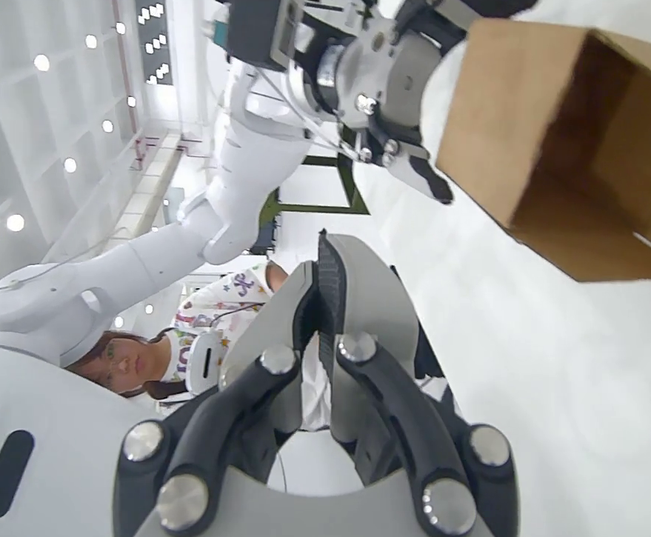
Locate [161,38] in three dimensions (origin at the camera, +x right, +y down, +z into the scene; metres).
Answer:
(-2.687, -3.759, 5.408)

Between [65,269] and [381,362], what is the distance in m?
0.556

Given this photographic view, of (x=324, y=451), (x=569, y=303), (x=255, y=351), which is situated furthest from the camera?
(x=324, y=451)

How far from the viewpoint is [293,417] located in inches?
3.40

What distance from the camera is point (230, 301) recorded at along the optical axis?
39.09 inches

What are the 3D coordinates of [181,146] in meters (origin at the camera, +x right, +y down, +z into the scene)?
(-2.567, -2.212, 6.144)

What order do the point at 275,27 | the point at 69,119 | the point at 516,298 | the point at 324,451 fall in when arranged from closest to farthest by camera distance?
the point at 275,27, the point at 516,298, the point at 324,451, the point at 69,119

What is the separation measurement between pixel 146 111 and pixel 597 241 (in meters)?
7.332

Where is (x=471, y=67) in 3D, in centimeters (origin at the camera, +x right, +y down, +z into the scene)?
(7.5, -10.5, 17.0)

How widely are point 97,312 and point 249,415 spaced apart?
549 millimetres

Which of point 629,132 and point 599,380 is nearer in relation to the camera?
point 629,132

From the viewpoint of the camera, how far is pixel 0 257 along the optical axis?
417.6 cm

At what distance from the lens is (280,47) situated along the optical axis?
0.613ft

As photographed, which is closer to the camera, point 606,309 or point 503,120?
point 503,120

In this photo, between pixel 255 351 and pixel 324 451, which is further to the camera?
pixel 324 451

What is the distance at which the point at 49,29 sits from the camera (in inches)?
164.77

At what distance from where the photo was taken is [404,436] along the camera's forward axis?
0.224ft

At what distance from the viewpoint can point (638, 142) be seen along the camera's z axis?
16.0 centimetres

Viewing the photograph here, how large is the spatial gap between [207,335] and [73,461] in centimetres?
60.6

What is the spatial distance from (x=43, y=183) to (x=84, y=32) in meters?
2.302

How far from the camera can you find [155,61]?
5633 mm

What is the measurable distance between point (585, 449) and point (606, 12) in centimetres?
25.3

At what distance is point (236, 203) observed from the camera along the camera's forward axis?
0.492 m
